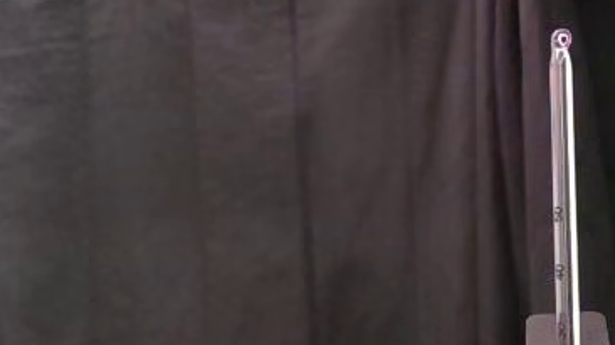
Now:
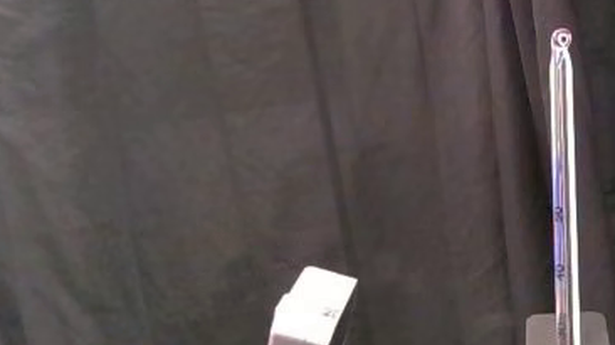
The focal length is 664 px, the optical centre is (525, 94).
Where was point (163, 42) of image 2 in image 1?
[154, 164]
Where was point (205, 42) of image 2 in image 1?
[197, 167]
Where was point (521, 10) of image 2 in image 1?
[513, 169]
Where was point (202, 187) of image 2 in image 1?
[171, 315]
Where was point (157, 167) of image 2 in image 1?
[127, 291]
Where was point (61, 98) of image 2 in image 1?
[40, 212]
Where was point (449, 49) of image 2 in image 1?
[437, 193]
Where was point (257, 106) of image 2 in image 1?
[240, 236]
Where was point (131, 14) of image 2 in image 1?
[127, 133]
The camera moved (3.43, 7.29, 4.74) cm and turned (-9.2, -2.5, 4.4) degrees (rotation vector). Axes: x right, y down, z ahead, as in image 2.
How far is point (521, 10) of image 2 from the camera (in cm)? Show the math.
Match in image 1: (513, 169)
Lens distortion: small
With the camera's turn undone = (513, 169) rotated by (9.2, 2.5, -4.4) degrees = (544, 62)
Shift in y = 62 − 10 = 52 px
Pixels from centre = 62 − 94 = -32 px
Depth = (focal length × move down − pixels from centre × move ahead) / shift = (664 × 7.29 − (-32) × 4.74) / 52 = (4840.56 − (-151.68)) / 52 = 4992.24 / 52 = 96.0 cm
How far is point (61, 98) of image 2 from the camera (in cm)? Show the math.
Match in image 1: (40, 212)
Lens distortion: too large to triangulate
Depth by eye ≈ 115.6 cm
